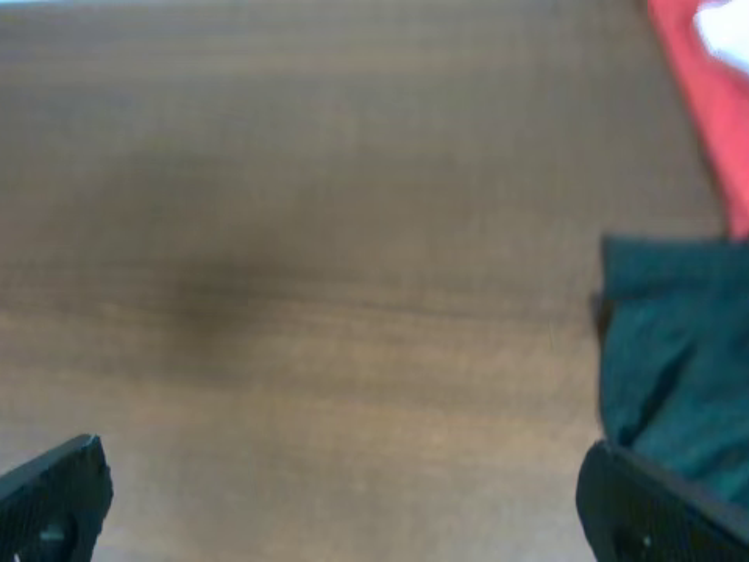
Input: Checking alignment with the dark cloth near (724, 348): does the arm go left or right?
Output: right
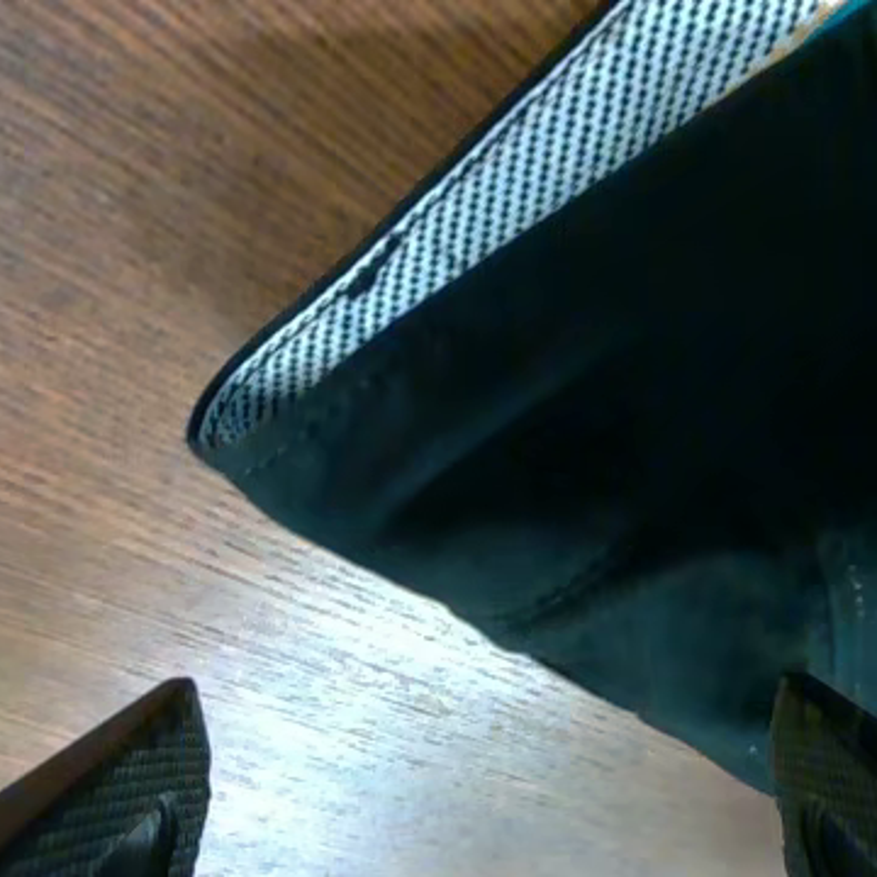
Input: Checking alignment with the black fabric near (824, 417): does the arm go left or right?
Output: right
